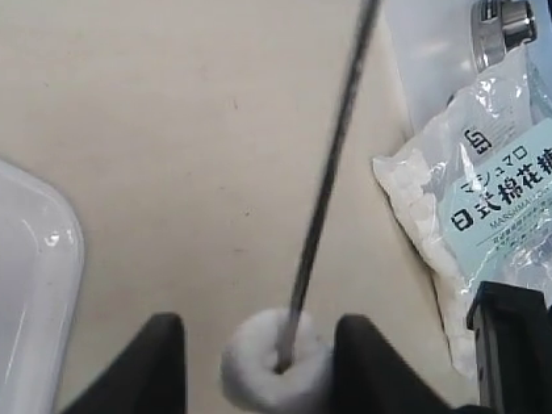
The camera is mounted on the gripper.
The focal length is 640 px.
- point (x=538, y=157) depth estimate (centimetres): 69
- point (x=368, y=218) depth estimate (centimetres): 61
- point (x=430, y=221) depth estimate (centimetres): 66
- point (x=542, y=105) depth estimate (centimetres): 71
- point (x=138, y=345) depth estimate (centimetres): 10
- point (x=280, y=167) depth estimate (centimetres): 49
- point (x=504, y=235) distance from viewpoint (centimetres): 69
